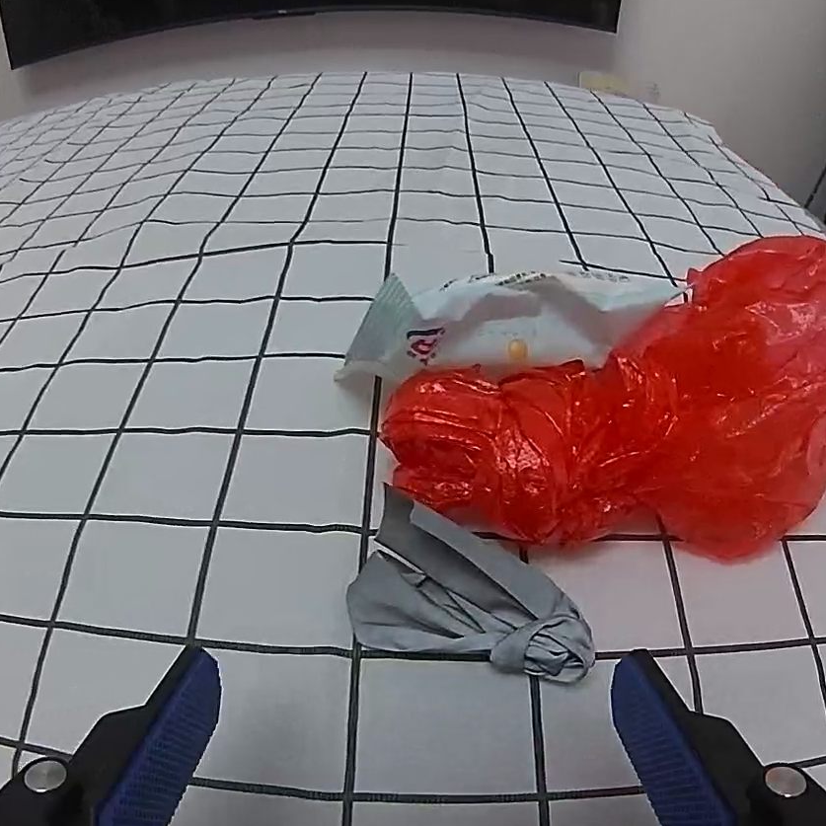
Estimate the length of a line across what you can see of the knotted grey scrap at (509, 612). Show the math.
True size ≈ 6.2 cm
Endpoints: (365, 561), (593, 642)
Apparent size = √((593 − 365)² + (642 − 561)²) = 242 px
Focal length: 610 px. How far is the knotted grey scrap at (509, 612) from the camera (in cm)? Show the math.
Distance = focal length × true size / apparent size = 610 × 6.2 / 242 = 15.6 cm
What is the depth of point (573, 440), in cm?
15.0
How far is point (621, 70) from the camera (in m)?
1.067
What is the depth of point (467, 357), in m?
0.167
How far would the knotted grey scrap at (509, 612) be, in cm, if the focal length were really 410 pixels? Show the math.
Distance = focal length × true size / apparent size = 410 × 6.2 / 242 = 10.5 cm
